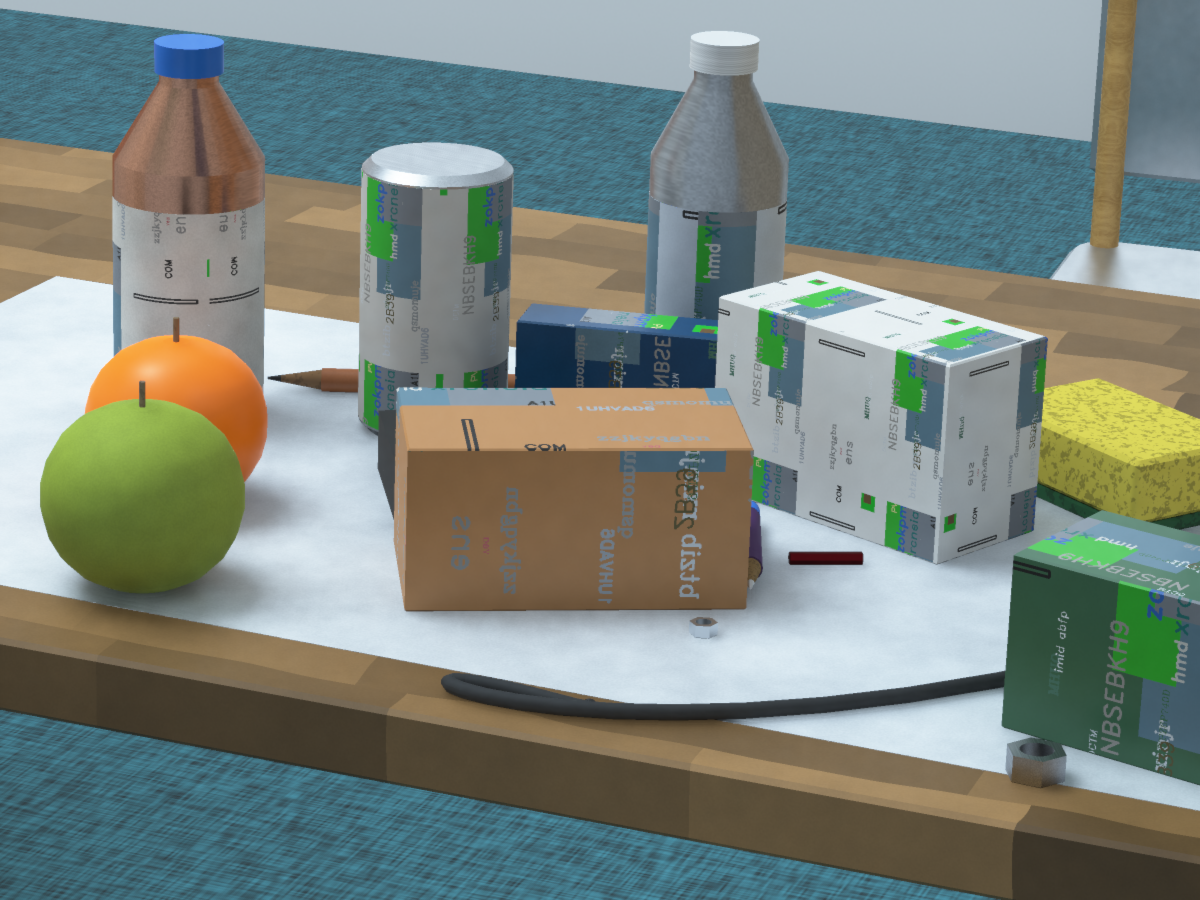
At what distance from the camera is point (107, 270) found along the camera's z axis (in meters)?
1.960

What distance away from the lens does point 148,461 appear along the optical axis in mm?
1494

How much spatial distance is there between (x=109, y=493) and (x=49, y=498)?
0.031 meters

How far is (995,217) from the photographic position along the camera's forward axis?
571.6 centimetres

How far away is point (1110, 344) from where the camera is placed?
6.225ft

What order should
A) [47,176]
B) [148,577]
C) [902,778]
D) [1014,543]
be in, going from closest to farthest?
1. [902,778]
2. [148,577]
3. [1014,543]
4. [47,176]

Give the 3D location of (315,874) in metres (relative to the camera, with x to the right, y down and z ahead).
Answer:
(-0.253, 0.378, 3.491)

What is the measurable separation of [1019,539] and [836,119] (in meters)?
4.669

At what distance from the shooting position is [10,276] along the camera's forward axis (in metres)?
1.944

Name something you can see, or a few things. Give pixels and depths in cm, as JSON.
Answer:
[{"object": "box", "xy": [571, 499], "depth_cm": 151.4}, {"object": "sponge", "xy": [1118, 455], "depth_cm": 162.9}]

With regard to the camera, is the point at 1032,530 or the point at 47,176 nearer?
the point at 1032,530

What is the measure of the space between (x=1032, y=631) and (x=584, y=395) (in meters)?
0.243

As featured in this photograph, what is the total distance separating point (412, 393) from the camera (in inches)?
61.70

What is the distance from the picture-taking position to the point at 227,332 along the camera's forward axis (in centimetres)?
170.6

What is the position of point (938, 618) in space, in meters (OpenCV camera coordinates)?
(0.133, 0.066, 1.536)

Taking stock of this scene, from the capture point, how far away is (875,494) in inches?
63.32

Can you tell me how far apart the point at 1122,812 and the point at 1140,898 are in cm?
3.6
